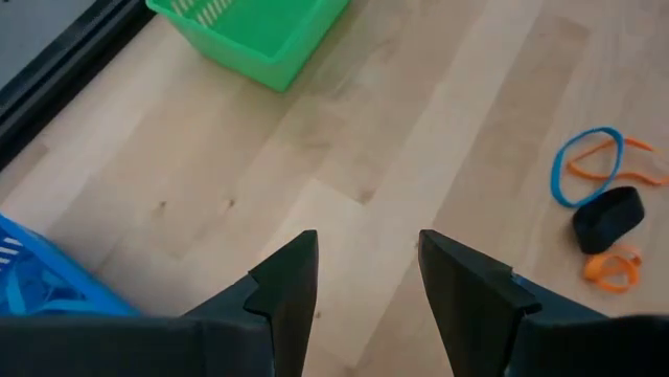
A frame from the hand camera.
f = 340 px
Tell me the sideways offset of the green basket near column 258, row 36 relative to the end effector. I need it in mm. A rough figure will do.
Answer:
80 mm to the left.
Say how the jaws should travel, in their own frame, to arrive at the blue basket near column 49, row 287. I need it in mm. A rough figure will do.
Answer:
197 mm to the left, then 77 mm down, then 85 mm forward.
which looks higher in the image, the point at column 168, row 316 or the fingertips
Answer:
The fingertips.
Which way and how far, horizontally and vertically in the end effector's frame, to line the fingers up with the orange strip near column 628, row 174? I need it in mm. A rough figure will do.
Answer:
215 mm to the right, then 20 mm down.
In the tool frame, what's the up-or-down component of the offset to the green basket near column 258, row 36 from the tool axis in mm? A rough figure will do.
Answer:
83 mm up.
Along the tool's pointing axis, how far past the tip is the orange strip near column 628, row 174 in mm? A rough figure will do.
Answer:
152 mm.
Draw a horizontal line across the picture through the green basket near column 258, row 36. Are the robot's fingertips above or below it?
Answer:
Below.
